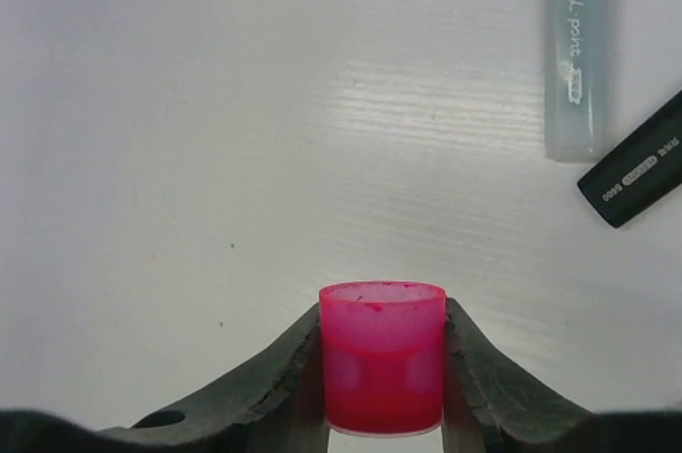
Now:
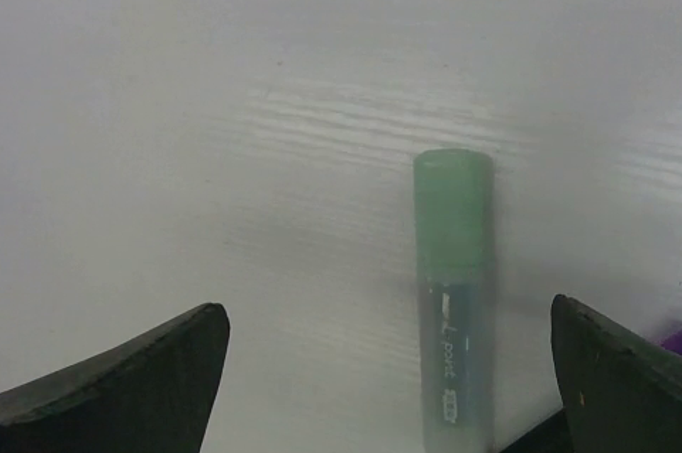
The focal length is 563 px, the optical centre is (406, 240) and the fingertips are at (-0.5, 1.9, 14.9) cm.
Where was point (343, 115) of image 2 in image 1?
out of view
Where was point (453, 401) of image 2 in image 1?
[578, 80]
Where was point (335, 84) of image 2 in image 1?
out of view
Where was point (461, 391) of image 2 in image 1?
[585, 70]
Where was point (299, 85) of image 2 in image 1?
out of view
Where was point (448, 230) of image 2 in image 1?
out of view
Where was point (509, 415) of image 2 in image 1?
[631, 107]
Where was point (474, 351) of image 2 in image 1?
[598, 31]
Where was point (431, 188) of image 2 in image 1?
out of view
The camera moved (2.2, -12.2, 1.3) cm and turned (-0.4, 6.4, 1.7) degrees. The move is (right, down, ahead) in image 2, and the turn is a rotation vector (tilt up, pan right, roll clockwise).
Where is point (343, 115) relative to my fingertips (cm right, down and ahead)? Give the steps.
In image 1: out of view, so can't triangulate
Estimated depth: about 21.9 cm
Right of the camera = (x - centre x) * depth / focal length = (343 - 406) * 21.9 / 563 = -2.5 cm
Down from the camera = (y - centre y) * depth / focal length = (115 - 240) * 21.9 / 563 = -4.9 cm
From the fingertips = (right, down, depth) - fingertips = (-2.5, -4.9, 21.9) - (-0.5, 1.9, 14.9) = (-2.0, -6.8, 7.0) cm
If I closed now, would that point be between the fingertips? no
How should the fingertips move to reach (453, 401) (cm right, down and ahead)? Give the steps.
In image 1: (578, 80)
Lens distortion: small
Without the rotation = (578, 80) rotated by (0.4, -6.4, -1.7) degrees = (507, 76)
Parallax in y = 76 - 401 = -325 px
Pixels from centre = 76 - 240 = -164 px
Depth = (focal length * move down - pixels from centre * move ahead) / parallax = (563 * (-12.2) - (-164) * 1.3) / (-325) = (-6868.6 - (-213.2)) / (-325) = -6655.4 / (-325) = 20.5 cm
Right of the camera = (x - centre x) * depth / focal length = (453 - 406) * 20.5 / 563 = 1.7 cm
Down from the camera = (y - centre y) * depth / focal length = (401 - 240) * 20.5 / 563 = 5.9 cm
From the fingertips = (right, down, depth) - fingertips = (1.7, 5.9, 20.5) - (-0.5, 1.9, 14.9) = (2.2, 4.0, 5.6) cm
If I closed now, would that point be between the fingertips? no
